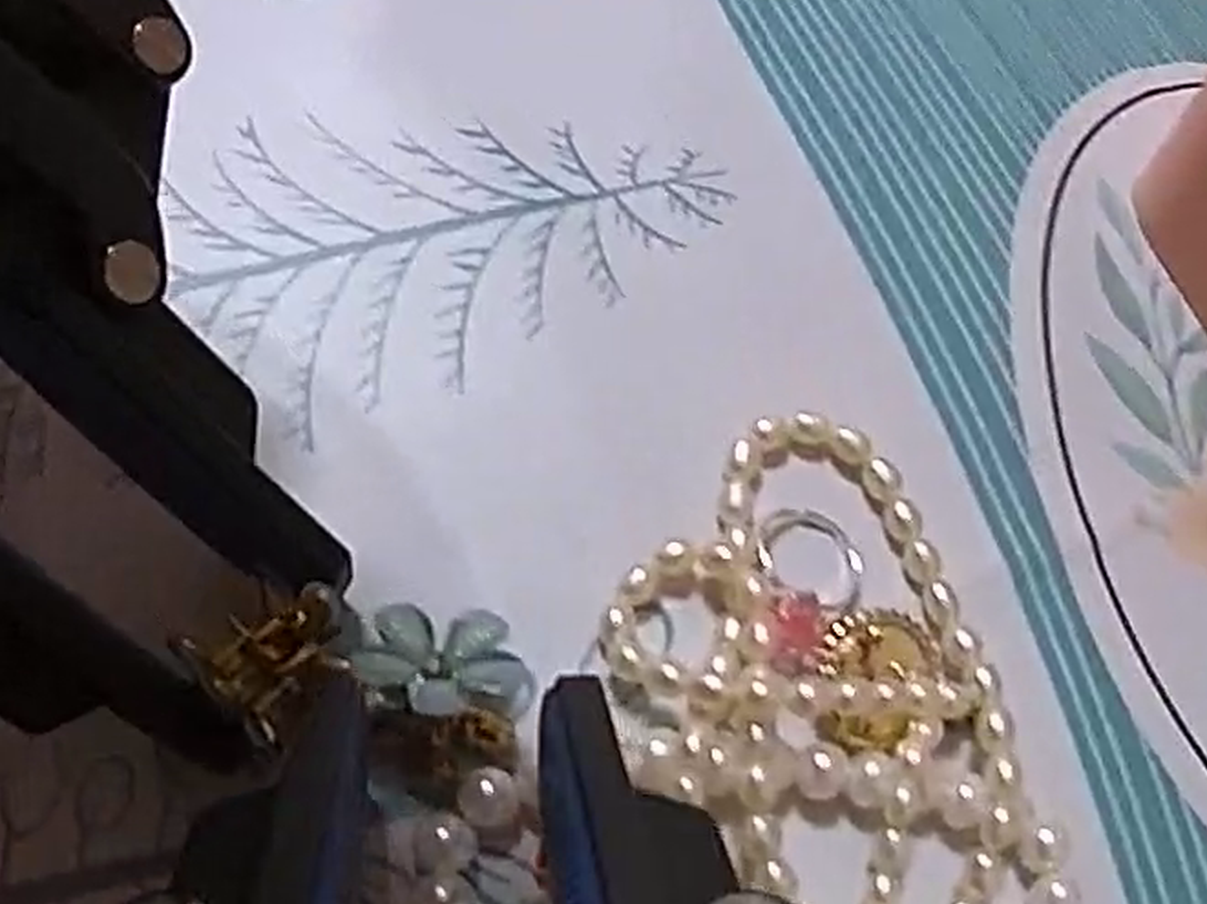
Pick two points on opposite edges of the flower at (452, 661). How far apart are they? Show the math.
Real span ≈ 2.4 cm
Endpoints: (340, 657), (524, 664)
Span in pixels = sqrt((524 - 340)^2 + (664 - 657)^2) = 184 px
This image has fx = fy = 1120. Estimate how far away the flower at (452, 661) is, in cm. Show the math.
Depth = focal length * real span / span in pixels = 1120 * 2.4 / 184 = 14.6 cm
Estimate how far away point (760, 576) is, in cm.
14.8
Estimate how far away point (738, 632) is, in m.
0.144
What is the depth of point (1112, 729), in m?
0.141
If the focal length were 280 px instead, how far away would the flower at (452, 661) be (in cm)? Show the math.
Depth = focal length * real span / span in pixels = 280 * 2.4 / 184 = 3.7 cm
